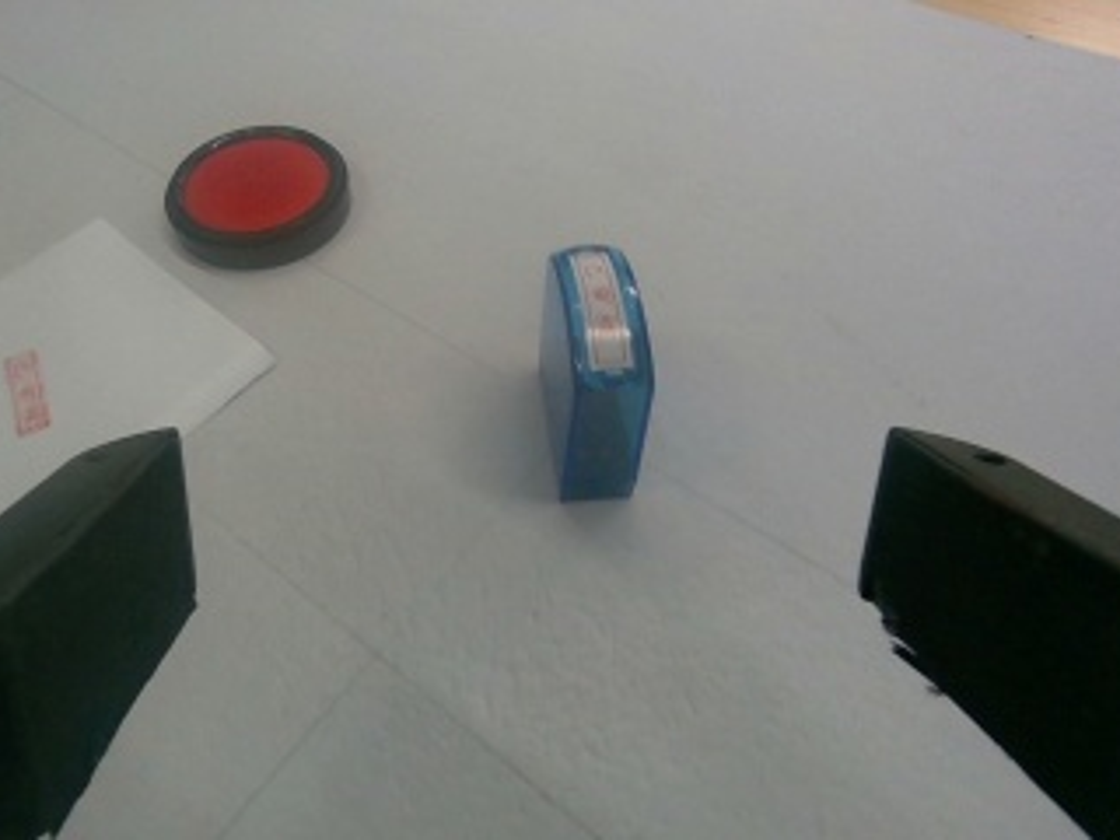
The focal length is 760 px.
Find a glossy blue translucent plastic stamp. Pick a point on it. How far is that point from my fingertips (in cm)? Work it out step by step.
Where the fingertips would meet: pixel (517, 463), depth ≈ 11.2 cm
Glossy blue translucent plastic stamp: pixel (596, 334), depth ≈ 18.2 cm
Ahead = object depth - fingertip depth = 18.2 - 11.2 = 7.0 cm
Right of the fingertips ≈ 2.5 cm
Down from the fingertips ≈ -2.7 cm
Total distance = √(ahead² + right² + down²) = √(7.0² + 2.5² + (-2.7)²) = 7.9 cm
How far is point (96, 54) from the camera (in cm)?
36.3
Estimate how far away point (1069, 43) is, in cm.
33.5
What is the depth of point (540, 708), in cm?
18.9
